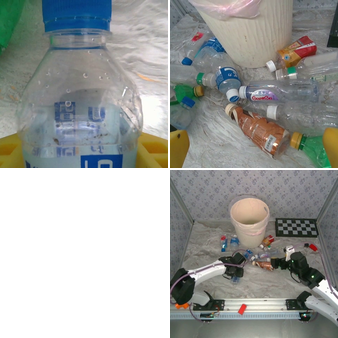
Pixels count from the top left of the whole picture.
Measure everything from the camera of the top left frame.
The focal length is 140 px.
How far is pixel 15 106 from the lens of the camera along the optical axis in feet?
0.40

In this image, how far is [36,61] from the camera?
0.378 feet

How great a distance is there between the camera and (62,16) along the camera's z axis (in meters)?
0.07

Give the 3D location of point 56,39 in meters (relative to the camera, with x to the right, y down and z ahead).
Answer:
(-0.015, -0.025, 0.076)

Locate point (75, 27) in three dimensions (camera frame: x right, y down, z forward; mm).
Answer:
(-4, -28, 68)

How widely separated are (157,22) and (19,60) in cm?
12.0

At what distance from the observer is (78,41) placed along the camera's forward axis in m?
0.07

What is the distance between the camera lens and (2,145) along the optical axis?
6.7 cm

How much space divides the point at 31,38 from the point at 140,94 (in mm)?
109

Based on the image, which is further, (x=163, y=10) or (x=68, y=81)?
(x=163, y=10)

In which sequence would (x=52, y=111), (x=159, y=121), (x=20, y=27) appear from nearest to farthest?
(x=52, y=111)
(x=20, y=27)
(x=159, y=121)

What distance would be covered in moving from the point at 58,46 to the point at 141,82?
0.09 m

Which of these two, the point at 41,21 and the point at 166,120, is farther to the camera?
the point at 166,120

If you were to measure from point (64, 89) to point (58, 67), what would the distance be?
0.045 feet

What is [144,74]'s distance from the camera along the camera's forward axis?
0.13 m

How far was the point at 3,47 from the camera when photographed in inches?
3.29

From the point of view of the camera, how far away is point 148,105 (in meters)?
0.13
